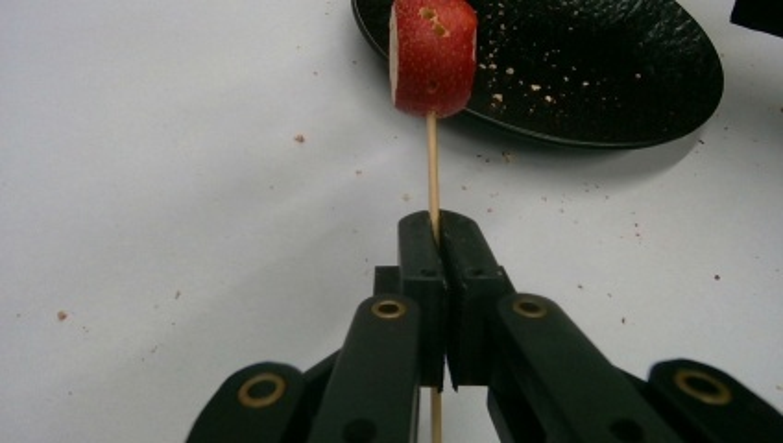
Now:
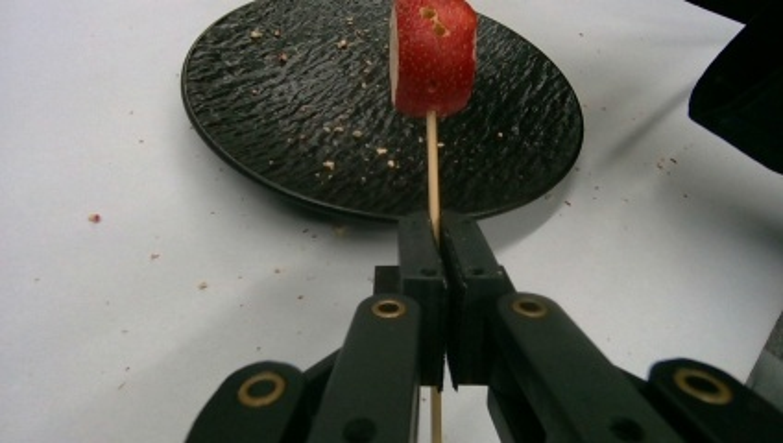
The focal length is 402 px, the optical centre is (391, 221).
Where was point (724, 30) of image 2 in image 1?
out of view
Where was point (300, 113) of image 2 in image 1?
hidden
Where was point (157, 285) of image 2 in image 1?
[369, 194]
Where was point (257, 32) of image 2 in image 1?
out of view
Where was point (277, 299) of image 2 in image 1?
[470, 210]
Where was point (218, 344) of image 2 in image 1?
hidden
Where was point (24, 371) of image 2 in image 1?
[288, 255]
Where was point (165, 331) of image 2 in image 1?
[386, 230]
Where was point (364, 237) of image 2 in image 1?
[529, 162]
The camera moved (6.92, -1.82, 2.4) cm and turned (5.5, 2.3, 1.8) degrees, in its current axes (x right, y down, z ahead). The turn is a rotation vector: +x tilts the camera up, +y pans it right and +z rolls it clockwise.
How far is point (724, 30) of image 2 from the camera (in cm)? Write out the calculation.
Match in image 1: out of view, so can't triangulate
Depth by eye ≈ 37.5 cm
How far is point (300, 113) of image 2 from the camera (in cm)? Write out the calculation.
Match in image 1: hidden, so can't triangulate
Depth by eye ≈ 20.2 cm
